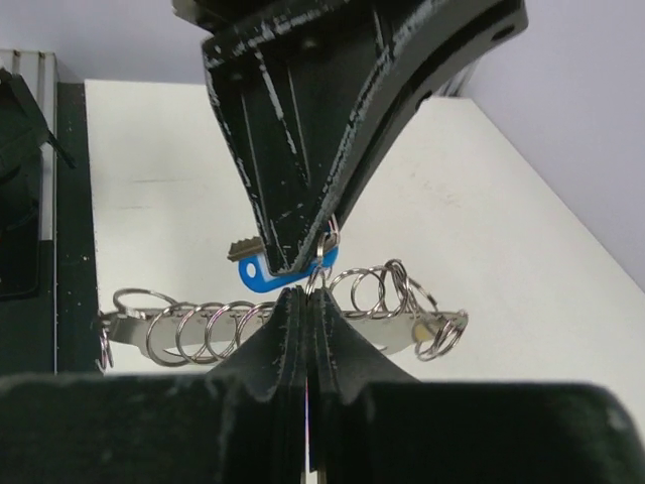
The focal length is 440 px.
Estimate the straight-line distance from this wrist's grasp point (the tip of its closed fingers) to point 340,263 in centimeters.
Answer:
35.6

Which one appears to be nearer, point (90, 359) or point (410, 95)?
point (410, 95)

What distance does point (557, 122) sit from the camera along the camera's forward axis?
723 mm

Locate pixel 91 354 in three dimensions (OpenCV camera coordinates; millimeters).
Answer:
(-197, 96, 363)

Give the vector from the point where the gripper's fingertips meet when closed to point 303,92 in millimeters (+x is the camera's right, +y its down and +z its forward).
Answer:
(-1, -71, 1)

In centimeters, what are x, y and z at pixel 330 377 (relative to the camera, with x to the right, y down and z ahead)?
(0.1, 2.3, 7.5)

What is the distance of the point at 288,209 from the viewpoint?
0.160 metres

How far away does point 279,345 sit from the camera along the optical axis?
0.093 m

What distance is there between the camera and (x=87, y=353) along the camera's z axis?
0.362 metres

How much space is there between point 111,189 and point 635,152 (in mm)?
698

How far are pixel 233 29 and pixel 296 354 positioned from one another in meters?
0.111

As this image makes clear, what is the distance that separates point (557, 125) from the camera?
723 millimetres

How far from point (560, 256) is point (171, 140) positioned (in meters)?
0.564

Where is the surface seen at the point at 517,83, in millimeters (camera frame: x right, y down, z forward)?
(347, -283, 782)

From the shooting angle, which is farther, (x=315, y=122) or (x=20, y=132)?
(x=20, y=132)

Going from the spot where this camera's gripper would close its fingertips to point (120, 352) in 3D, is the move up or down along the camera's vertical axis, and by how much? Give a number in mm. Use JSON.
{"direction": "down", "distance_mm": 76}

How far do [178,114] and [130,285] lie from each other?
290mm

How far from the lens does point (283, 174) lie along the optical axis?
15.9cm

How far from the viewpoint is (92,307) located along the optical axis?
39.1 centimetres

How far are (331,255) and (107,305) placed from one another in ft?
1.005

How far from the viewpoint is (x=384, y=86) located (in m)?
0.134

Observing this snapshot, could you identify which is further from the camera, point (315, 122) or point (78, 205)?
point (78, 205)

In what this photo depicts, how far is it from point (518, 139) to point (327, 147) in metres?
0.753

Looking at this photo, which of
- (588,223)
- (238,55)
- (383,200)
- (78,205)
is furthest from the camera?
(588,223)

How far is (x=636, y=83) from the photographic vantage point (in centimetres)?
61.0

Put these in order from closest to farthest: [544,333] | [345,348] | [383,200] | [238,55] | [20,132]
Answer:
1. [345,348]
2. [238,55]
3. [20,132]
4. [544,333]
5. [383,200]

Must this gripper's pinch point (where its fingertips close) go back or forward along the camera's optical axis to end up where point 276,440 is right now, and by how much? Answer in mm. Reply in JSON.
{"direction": "back", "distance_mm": 100}
